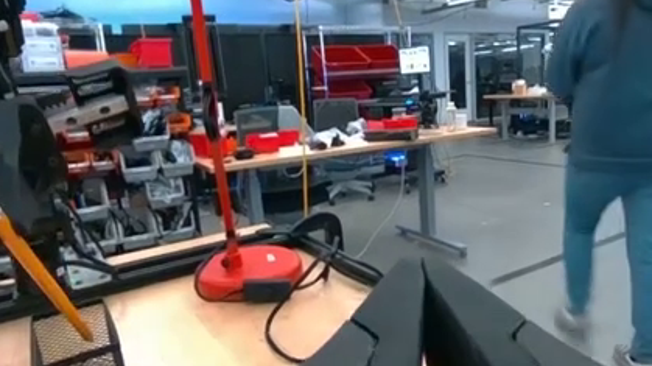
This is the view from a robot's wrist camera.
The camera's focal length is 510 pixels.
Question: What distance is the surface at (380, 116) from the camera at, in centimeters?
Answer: approximately 311.6 cm

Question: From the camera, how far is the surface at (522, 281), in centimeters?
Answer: approximately 243.1 cm

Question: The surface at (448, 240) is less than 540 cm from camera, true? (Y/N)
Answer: Y

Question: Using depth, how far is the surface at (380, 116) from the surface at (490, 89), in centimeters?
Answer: approximately 271.2 cm

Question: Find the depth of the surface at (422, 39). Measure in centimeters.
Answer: approximately 520.1 cm

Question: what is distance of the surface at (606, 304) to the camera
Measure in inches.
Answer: approximately 82.8 in

